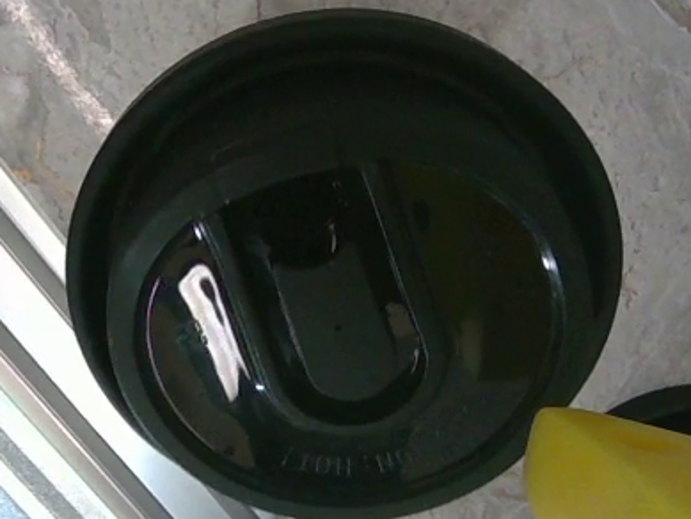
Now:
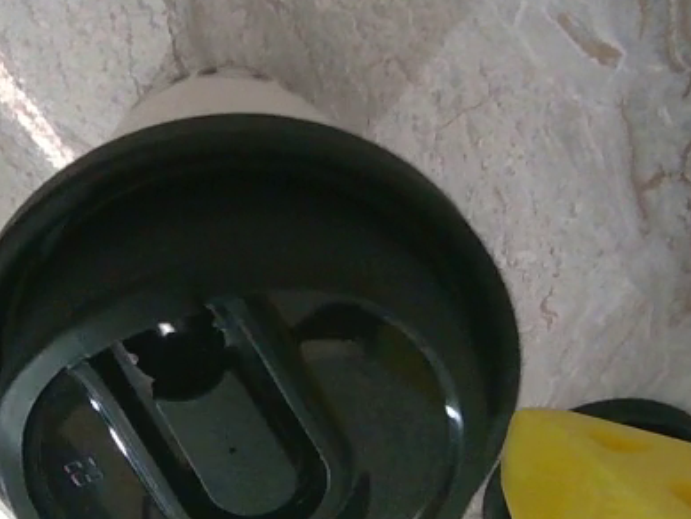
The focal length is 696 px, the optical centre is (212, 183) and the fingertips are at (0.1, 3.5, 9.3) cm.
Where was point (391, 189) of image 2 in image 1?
[504, 87]
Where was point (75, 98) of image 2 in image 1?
[161, 60]
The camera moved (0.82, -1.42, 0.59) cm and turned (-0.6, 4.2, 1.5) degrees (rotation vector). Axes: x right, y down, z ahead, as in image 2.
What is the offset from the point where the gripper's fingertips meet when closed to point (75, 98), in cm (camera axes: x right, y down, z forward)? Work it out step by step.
Match in image 1: (161, 60)
Lens distortion: small
Corrected for the turn = (161, 60) rotated by (0.6, -4.2, -1.5) degrees = (106, 53)
Shift in y = 53 - 98 = -45 px
Pixels from centre = 53 - 183 = -130 px
Depth = (focal length · move down - pixels from centre · move ahead) / shift = (696 · (-1.42) - (-130) · 0.59) / (-45) = (-988.32 - (-76.7)) / (-45) = -911.62 / (-45) = 20.3 cm
Right of the camera = (x - centre x) · depth / focal length = (75 - 212) · 20.3 / 696 = -4.0 cm
Down from the camera = (y - centre y) · depth / focal length = (98 - 183) · 20.3 / 696 = -2.5 cm
From the fingertips = (right, down, depth) - fingertips = (-4.0, -2.5, 20.3) - (0.1, 3.5, 9.3) = (-4.1, -6.0, 11.0) cm
Between the fingers? no
